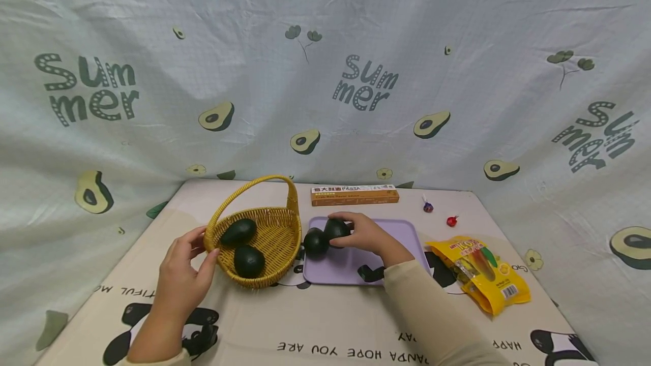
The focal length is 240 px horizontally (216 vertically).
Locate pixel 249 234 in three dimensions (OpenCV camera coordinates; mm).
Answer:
(-194, 140, 600)

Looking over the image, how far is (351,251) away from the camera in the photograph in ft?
2.017

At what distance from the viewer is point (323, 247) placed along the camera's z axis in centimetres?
57.9

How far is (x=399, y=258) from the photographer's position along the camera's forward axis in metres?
0.486

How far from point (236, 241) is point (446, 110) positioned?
671mm

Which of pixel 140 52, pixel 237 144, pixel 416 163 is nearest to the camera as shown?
pixel 140 52

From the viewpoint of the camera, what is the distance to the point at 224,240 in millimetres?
587

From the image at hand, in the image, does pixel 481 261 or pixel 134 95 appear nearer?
pixel 134 95

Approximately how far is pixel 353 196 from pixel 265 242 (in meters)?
0.299

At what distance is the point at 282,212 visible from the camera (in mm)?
658

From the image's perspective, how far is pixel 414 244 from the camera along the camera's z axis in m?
0.645

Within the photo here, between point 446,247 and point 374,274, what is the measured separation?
22.6cm

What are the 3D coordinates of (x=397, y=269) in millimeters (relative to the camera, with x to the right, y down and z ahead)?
(128, 176, 447)

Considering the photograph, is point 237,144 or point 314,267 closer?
point 314,267

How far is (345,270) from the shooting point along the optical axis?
57.2cm

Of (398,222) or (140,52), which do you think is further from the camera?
(398,222)

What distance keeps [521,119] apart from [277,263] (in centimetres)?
72.6

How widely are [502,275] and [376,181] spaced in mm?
445

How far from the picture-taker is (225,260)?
57.0 cm

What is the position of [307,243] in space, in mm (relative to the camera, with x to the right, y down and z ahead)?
(-49, 160, 585)

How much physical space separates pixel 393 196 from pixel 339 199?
0.572 ft

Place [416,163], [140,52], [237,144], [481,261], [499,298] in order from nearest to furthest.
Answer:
[140,52] → [499,298] → [481,261] → [237,144] → [416,163]

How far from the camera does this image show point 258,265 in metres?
0.529
